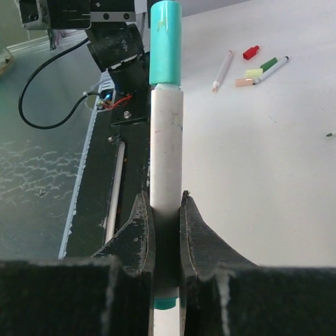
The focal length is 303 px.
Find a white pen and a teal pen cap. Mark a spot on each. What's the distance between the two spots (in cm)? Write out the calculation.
White pen: pixel (166, 146), depth ≈ 11.7 cm
Teal pen cap: pixel (166, 43), depth ≈ 11.0 cm
Difference across the image ≈ 3.7 cm
Depth difference = 11.7 - 11.0 = 0.7 cm
Straight-line distance = √(difference across the image² + depth difference²) = √(3.7² + 0.7²) = 3.8 cm
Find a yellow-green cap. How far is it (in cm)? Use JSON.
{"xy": [255, 71], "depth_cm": 53.1}
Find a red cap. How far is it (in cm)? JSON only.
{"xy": [251, 52], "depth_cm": 56.6}
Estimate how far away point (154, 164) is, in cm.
11.9
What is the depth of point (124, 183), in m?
0.47
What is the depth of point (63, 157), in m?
0.54
